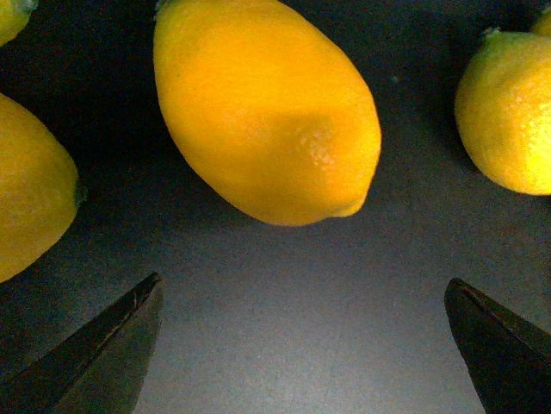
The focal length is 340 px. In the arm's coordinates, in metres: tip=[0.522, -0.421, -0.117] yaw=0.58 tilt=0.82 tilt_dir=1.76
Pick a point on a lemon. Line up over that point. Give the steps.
Lemon: pixel (269, 109)
Spot straight below the gripper: (243, 286)
Error right in the picture ≈ -0.017 m, ignoring height (the point only appears right of the landing spot because of the viewpoint)
Error up in the picture ≈ 0.047 m
Picture right, in the arm's axes = (cos(yaw), sin(yaw)) = (cos(0.58), sin(0.58)) = (0.836, 0.548)
Picture up, in the arm's axes = (-sin(yaw), cos(yaw)) = (-0.548, 0.836)
Move = error right × picture right + error up × picture up = -0.017 × (0.836, 0.548) + 0.047 × (-0.548, 0.836) = (-0.040, 0.030) m
New position = tip + move = (0.522, -0.421) + (-0.040, 0.030) = (0.482, -0.391) m
Length of the move = √((-0.040)² + 0.030²) = 0.050 m
Already lined up (within 0.02 m)? 0.050 ≥ 0.02, so no
